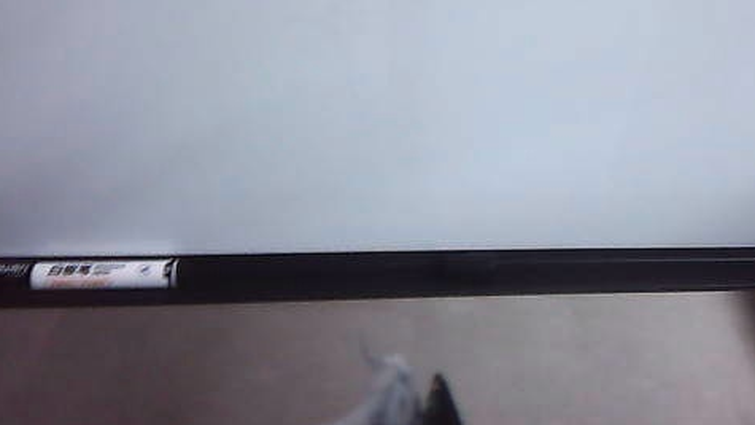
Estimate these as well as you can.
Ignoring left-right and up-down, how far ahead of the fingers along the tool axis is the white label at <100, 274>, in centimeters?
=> 24.5 cm.
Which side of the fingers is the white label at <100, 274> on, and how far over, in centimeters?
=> Left by 21.0 cm.
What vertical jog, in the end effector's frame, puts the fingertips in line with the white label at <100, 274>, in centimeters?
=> Down by 19.7 cm.
